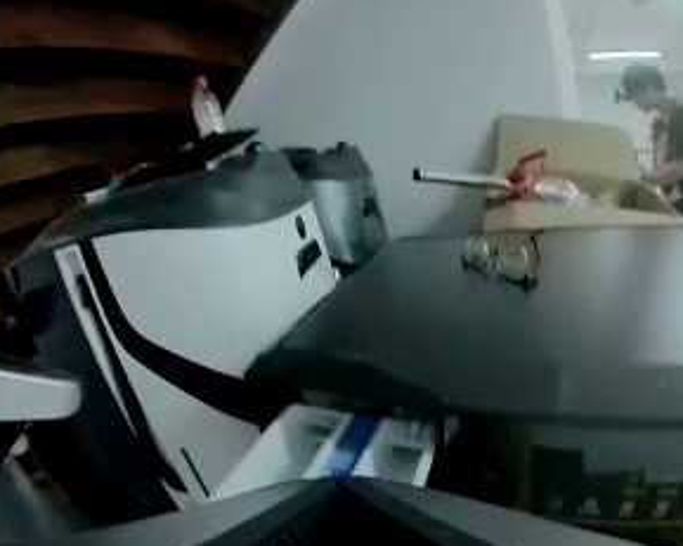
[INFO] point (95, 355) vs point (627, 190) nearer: point (95, 355)
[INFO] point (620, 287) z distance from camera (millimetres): 357
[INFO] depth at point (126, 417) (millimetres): 634
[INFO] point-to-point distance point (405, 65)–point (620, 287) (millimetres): 1483
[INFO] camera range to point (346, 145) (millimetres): 1315
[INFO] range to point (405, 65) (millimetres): 1486
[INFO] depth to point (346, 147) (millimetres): 1311
